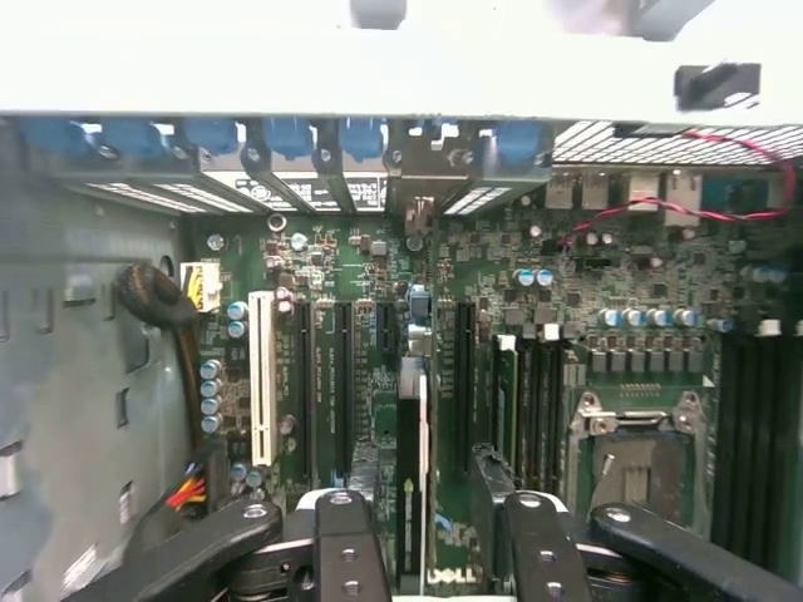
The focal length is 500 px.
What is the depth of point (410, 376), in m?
0.195
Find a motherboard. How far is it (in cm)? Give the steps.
Pixel: (542, 331)
Endpoints: (205, 418), (722, 360)
Span in pixels = sqrt((722 - 205)^2 + (418 - 360)^2) = 520 px
Real span ≈ 27.3 cm
Depth = focal length * real span / span in pixels = 500 * 27.3 / 520 = 26.2 cm
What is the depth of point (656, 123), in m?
0.105
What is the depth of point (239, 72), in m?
0.098
